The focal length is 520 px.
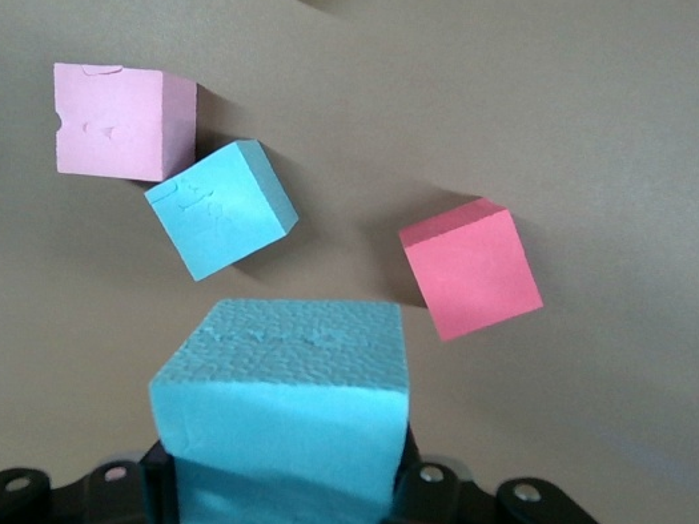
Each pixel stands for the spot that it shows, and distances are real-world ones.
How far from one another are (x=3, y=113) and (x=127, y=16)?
11.0 cm

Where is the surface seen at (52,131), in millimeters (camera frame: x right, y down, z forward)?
(-201, -89, 337)

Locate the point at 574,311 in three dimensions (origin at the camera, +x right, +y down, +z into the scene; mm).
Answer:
(150, 33, 350)

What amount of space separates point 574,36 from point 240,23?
20.4 centimetres

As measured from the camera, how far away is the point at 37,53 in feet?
1.066

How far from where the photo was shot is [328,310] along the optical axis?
15.7 cm

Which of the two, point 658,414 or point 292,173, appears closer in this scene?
point 292,173

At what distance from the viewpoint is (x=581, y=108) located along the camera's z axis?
0.319m

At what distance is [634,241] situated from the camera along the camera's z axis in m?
0.337

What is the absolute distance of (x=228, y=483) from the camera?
12.4 cm

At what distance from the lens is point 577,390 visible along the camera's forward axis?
363 millimetres

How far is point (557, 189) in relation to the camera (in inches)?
13.06

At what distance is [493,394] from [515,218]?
12.4cm

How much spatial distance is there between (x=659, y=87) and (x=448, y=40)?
13.0 centimetres

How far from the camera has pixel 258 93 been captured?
325mm

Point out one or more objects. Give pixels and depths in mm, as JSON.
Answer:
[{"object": "light blue block", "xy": [282, 418], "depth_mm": 117}]

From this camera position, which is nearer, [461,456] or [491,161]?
[491,161]

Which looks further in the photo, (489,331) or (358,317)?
(489,331)
